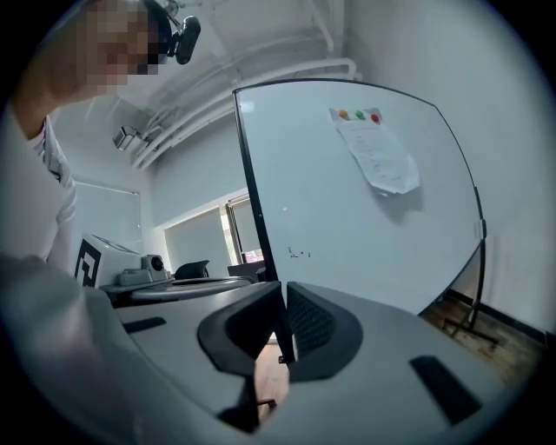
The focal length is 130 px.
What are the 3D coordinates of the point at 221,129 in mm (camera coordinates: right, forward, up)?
(-814, 1510, 1257)

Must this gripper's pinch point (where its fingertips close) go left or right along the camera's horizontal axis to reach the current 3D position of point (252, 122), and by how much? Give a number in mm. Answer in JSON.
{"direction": "left", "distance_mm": 69}

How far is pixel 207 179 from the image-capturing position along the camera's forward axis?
1.500m

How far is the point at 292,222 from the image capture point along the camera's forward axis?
0.906 feet

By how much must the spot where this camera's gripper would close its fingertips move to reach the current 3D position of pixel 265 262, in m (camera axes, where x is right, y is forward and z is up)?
(-0.024, 0.160, -0.035)

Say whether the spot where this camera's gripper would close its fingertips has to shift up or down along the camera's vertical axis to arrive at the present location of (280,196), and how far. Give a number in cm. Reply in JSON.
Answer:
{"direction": "up", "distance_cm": 10.4}

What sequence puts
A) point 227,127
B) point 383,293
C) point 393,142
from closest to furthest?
point 383,293 → point 393,142 → point 227,127

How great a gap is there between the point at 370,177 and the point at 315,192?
142 mm

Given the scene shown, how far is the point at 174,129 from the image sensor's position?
1.199 meters

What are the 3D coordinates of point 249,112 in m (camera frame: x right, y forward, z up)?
(-0.087, 0.311, 0.310)

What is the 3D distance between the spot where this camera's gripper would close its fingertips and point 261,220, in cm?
18.1

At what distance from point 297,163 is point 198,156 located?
188.4 centimetres

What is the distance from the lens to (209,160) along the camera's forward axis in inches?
59.46

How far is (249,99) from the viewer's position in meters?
0.318

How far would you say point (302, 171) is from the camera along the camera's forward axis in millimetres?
289

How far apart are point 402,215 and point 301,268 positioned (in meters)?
0.306

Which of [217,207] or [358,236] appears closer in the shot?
[358,236]

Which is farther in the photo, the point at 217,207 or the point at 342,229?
the point at 217,207

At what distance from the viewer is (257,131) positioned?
30.2cm

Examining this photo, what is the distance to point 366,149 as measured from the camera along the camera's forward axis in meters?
0.287

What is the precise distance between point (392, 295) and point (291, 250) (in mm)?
303

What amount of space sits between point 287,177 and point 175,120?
1.997 metres

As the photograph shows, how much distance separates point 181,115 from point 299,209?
2040mm

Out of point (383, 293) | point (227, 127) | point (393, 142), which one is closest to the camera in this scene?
point (383, 293)

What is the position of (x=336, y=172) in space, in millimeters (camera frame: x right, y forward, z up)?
(134, 289, 113)

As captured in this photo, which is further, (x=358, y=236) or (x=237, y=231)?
(x=237, y=231)

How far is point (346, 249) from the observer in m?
0.269
